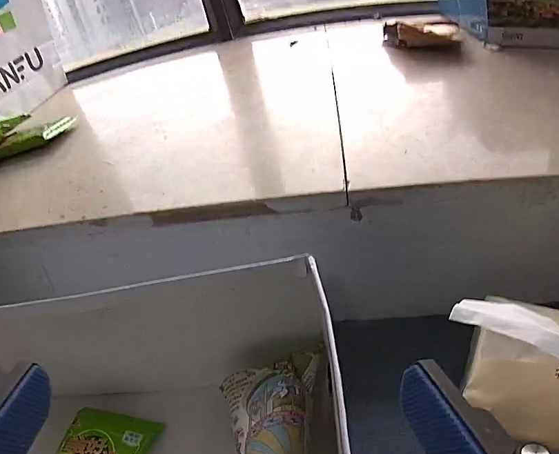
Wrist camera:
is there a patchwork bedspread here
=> no
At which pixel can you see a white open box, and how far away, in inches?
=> <132, 326>, 10.4 inches
